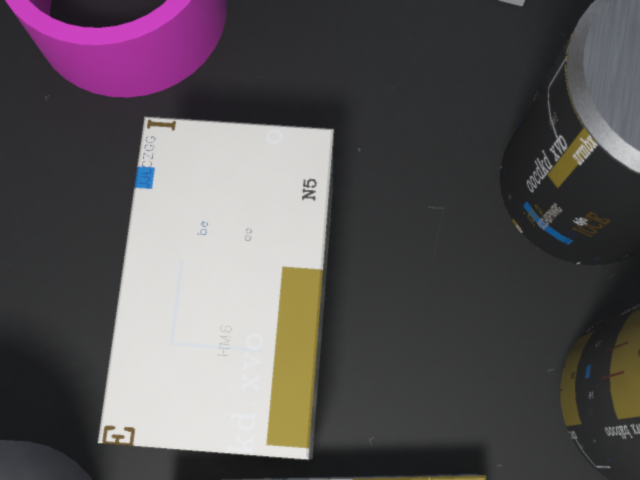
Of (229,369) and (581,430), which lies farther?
(581,430)

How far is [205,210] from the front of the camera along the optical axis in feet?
0.904

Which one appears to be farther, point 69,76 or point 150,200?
point 69,76

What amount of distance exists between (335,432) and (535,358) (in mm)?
88

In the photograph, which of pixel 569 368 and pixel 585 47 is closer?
pixel 585 47

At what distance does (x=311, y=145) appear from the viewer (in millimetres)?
282

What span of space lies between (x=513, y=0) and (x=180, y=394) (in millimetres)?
239

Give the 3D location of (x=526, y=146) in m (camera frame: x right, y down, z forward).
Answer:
(0.078, -0.035, 0.302)

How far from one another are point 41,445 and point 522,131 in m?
0.227

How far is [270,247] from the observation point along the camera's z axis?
0.892ft

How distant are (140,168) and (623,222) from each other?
0.170 meters

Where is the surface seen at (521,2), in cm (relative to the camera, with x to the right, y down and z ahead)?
(9.4, -11.0, 37.3)

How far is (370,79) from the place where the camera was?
367 millimetres

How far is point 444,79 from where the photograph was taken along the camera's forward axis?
0.367 m

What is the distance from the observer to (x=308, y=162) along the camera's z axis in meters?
0.280

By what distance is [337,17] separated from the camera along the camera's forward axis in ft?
1.232

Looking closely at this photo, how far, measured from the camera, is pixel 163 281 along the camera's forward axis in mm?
269

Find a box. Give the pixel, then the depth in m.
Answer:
(222, 290), 0.268 m
